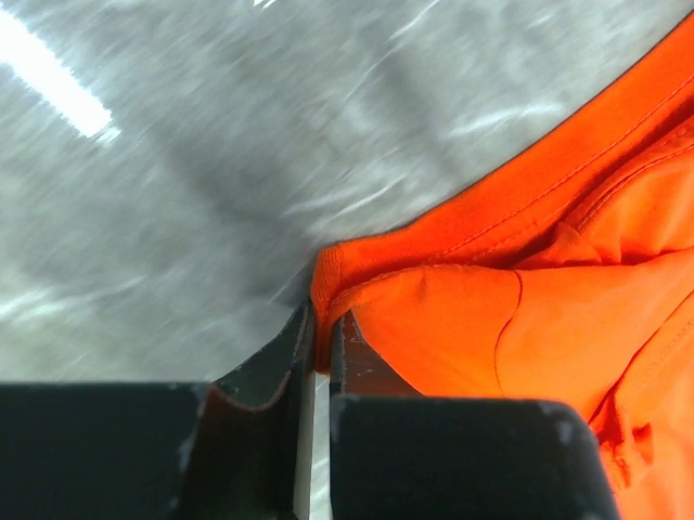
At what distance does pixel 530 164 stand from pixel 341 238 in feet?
0.24

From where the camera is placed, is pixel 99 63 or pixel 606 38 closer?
pixel 99 63

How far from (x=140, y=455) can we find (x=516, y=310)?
16.0 cm

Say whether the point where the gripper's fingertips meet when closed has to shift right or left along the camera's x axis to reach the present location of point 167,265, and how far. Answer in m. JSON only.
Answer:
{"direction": "left", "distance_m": 0.049}

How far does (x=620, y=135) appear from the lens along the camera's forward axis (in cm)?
15.2

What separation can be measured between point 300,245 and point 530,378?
0.12 m

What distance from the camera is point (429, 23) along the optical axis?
0.386ft

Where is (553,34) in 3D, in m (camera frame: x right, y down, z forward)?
(0.065, -0.071, 0.130)

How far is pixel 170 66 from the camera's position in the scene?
0.342 ft

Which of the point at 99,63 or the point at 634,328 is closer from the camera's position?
the point at 99,63

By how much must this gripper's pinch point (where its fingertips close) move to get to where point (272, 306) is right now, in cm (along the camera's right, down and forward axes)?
(-2.0, -0.2, 0.1)

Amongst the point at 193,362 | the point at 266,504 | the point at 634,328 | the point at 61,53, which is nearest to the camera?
the point at 266,504

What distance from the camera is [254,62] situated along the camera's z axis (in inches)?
4.32

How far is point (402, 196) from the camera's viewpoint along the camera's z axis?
144mm

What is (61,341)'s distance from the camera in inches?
5.23

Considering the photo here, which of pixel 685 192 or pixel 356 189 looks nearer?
pixel 356 189

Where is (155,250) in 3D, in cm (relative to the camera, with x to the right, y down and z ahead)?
(-5.7, -0.4, 12.7)

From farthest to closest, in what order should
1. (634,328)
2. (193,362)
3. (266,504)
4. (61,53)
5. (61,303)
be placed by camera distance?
1. (634,328)
2. (193,362)
3. (61,303)
4. (61,53)
5. (266,504)

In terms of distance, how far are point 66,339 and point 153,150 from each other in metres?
0.07

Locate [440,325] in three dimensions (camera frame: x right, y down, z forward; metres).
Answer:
(0.037, 0.024, 0.163)

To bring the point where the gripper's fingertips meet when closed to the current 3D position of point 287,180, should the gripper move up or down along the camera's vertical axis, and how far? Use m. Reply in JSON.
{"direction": "up", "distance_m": 0.043}

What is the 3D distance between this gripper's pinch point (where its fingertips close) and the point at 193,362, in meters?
0.05

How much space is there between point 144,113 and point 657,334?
9.56 inches

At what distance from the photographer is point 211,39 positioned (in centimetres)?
10.4

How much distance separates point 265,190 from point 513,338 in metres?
0.12

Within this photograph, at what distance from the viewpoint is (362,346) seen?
10.3 cm

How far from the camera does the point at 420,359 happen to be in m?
0.17
